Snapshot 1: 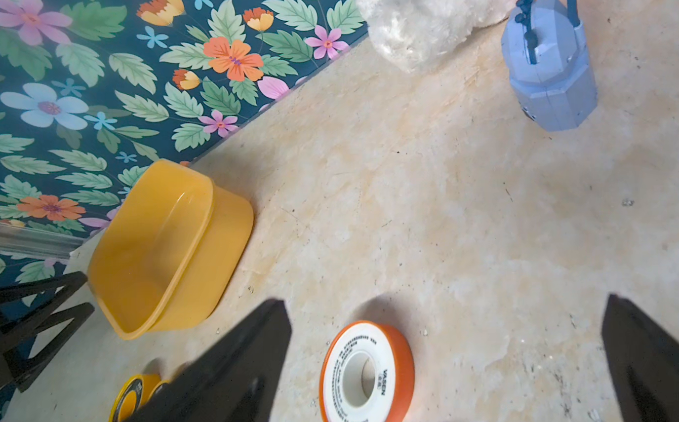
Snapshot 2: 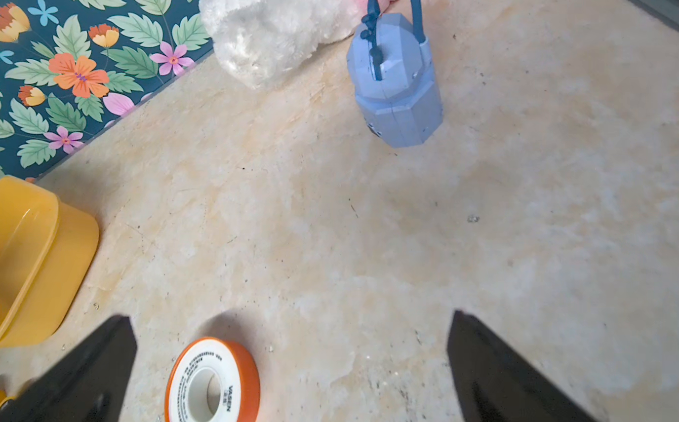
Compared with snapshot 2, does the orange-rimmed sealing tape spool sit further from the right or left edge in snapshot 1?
left
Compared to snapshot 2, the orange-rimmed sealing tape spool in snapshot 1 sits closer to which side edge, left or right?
right
